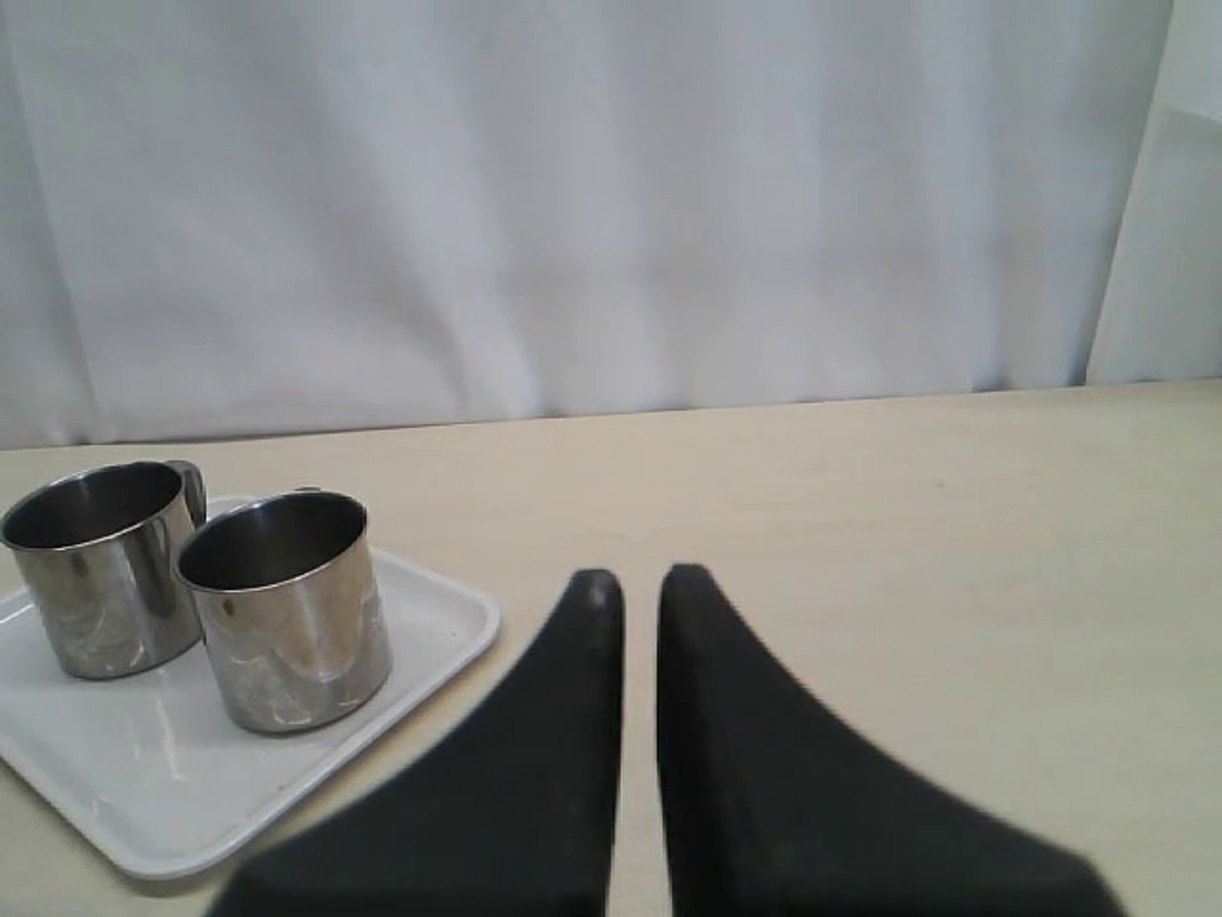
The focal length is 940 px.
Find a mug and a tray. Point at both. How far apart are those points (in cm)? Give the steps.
Mug: at (100, 593), depth ~ 45.0 cm
Tray: at (142, 759), depth ~ 42.1 cm
Difference in the image plane ~ 7.6 cm
Depth difference = 45.0 - 42.1 = 2.9 cm
Total distance = sqrt(difference in the image plane**2 + depth difference**2) = sqrt(7.6**2 + 2.9**2) = 8.1 cm
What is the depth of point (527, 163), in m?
0.644
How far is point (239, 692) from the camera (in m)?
0.418
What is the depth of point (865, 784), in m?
0.069
